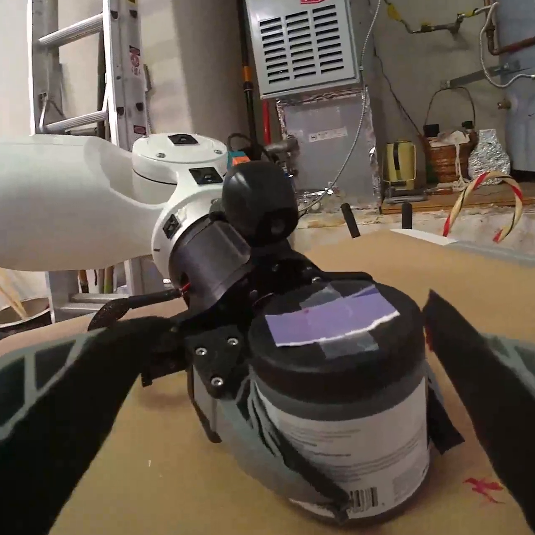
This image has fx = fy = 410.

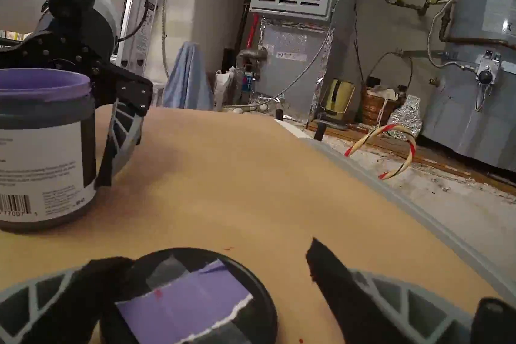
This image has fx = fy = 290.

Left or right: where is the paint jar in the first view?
Right

